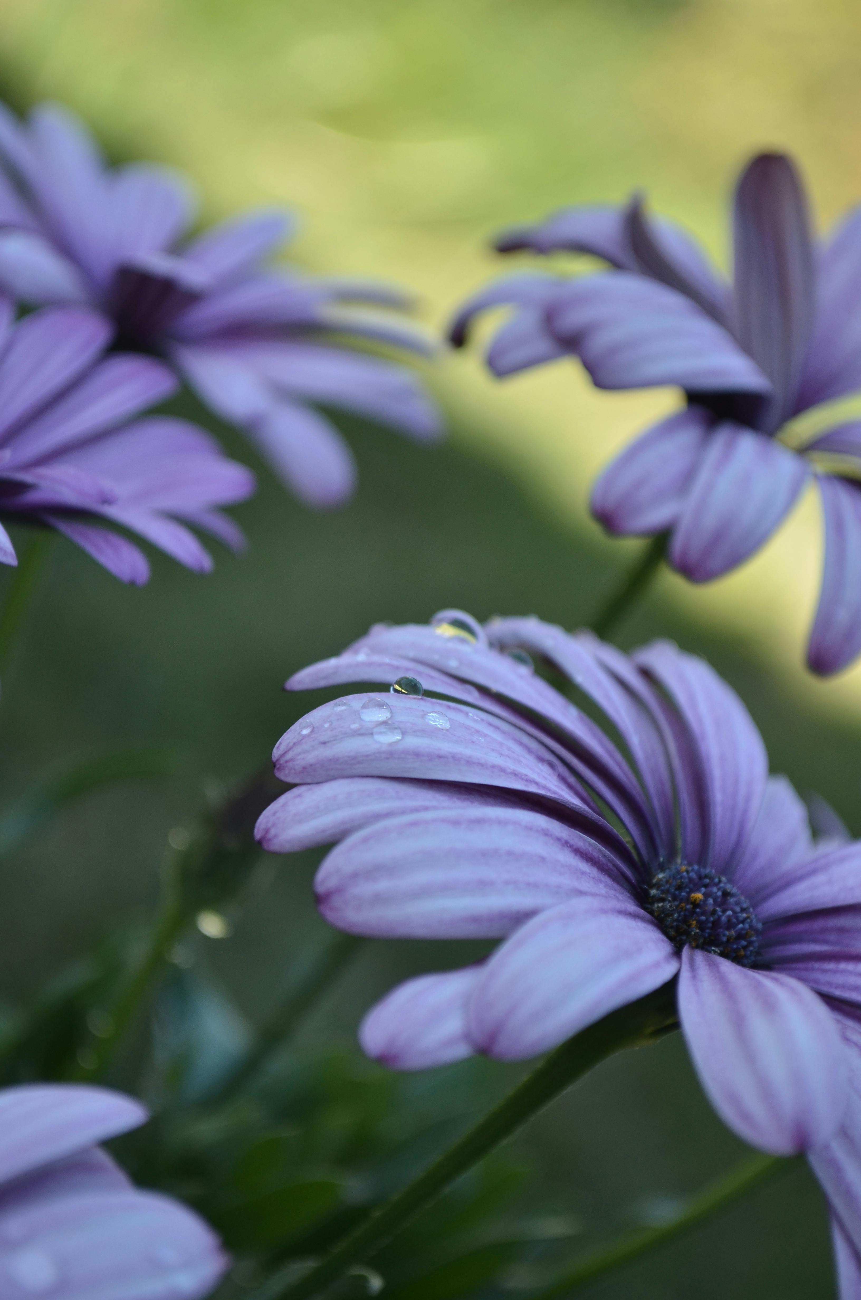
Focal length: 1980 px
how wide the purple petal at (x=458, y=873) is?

0.9 cm

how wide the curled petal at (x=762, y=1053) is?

1.0 cm

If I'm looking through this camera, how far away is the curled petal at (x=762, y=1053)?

13.7 cm

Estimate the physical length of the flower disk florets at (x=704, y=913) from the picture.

1.1 cm

